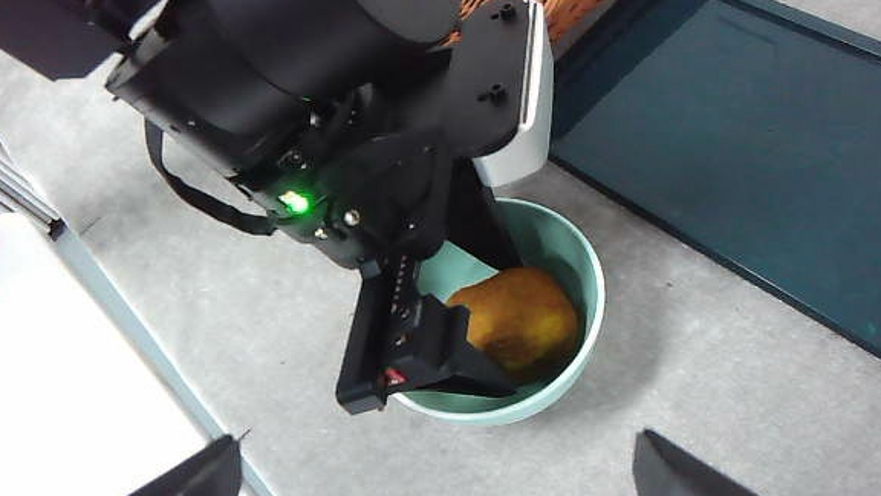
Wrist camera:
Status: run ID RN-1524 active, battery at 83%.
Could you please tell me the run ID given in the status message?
The run ID is RN-1524.
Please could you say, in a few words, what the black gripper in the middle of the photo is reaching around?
A rounded orange-brown object
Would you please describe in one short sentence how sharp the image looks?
The image is somewhat soft and grainy, but the main objects are still easy to make out.
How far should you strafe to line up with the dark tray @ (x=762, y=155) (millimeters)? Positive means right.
178
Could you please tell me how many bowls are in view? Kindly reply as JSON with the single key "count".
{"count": 1}
